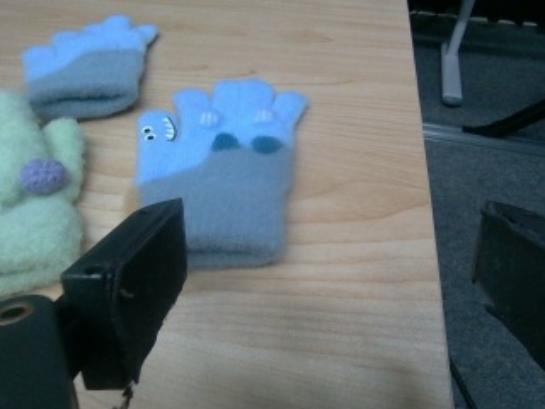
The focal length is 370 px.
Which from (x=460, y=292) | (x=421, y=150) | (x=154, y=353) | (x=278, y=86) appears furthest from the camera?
(x=460, y=292)

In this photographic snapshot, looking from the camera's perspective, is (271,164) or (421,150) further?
(421,150)

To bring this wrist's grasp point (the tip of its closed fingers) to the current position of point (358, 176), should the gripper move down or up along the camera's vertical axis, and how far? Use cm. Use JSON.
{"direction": "up", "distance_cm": 2.0}

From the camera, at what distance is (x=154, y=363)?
120mm

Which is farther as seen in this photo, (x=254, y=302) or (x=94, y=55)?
(x=94, y=55)

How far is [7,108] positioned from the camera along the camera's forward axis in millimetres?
173

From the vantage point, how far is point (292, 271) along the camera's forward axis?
14.1 centimetres

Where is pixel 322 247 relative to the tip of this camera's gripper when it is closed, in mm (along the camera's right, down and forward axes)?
(5, 11, 37)

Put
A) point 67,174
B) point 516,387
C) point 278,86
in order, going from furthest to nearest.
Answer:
point 516,387 > point 278,86 > point 67,174

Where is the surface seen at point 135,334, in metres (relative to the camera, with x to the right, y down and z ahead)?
(-0.026, 0.024, 0.070)

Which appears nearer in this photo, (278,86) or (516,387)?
(278,86)

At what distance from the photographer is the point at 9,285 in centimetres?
13.2

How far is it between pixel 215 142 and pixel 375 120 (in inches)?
3.67

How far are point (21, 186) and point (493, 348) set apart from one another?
0.864m

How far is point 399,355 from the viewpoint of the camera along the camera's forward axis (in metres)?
0.119

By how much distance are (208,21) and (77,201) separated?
0.211 m

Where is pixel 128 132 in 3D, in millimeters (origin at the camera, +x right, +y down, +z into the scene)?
(-78, -39, 205)

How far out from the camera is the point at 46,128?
0.584ft

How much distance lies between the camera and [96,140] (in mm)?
200

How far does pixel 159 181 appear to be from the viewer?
0.534ft

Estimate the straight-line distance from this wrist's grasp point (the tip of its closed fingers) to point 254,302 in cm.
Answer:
4.2

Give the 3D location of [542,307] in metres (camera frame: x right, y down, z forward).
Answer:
(0.052, 0.020, 0.067)

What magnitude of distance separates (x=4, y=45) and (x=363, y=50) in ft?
0.871

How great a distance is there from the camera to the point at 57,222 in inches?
5.56

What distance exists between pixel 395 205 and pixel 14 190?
157 millimetres

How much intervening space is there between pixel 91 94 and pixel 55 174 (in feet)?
0.218

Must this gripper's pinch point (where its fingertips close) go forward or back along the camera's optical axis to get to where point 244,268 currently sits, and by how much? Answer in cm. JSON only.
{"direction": "forward", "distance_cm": 3.1}
